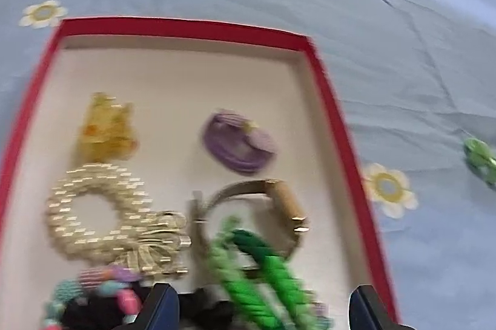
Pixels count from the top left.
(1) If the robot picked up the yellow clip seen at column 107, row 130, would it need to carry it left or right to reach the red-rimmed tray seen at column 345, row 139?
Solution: right
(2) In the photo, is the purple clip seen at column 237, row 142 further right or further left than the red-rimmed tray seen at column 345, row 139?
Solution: left
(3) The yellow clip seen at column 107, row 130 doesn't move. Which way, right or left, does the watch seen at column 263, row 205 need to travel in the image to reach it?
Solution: left
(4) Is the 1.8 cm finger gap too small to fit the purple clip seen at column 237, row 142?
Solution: yes
